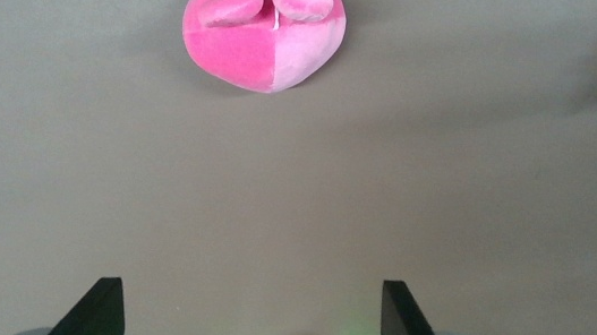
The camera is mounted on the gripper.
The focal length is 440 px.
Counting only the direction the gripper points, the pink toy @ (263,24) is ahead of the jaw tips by 26.9cm.
